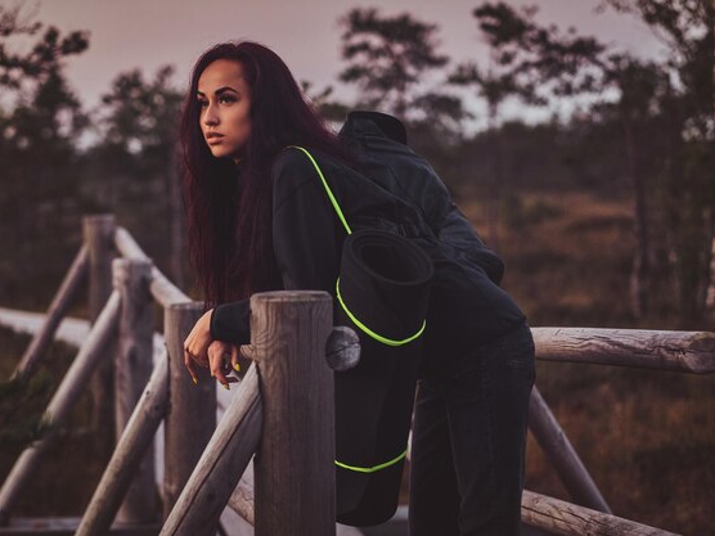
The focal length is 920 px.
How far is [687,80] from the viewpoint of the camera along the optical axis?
12.0 m

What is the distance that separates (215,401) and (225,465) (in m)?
1.31

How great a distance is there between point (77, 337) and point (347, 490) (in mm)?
9096

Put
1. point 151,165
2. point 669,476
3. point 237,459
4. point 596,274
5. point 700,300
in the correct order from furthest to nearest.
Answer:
point 151,165, point 596,274, point 700,300, point 669,476, point 237,459

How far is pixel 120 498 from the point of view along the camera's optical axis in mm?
3359

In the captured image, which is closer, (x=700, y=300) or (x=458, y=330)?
(x=458, y=330)

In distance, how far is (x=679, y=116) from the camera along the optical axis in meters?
14.2

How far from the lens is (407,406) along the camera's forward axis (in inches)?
78.5

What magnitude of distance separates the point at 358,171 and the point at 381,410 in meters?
0.61

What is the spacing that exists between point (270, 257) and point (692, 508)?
139 inches

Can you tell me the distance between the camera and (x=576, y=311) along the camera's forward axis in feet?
46.6

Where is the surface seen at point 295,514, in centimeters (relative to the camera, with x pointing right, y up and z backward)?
(-13, -52, -195)

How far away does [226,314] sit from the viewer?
6.73 feet

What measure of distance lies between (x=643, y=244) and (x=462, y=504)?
529 inches

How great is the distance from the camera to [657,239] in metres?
17.7

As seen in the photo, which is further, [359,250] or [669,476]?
[669,476]

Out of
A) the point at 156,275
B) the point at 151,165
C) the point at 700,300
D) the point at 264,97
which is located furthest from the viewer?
the point at 151,165

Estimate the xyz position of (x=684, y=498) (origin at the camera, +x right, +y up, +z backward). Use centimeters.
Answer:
(179, -126, -509)

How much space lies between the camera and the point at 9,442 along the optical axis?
3.68 meters

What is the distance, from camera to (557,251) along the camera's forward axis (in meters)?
23.5

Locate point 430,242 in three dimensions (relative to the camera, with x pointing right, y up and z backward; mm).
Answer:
(176, 62, -2243)

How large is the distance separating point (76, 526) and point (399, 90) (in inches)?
879

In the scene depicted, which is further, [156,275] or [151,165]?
[151,165]
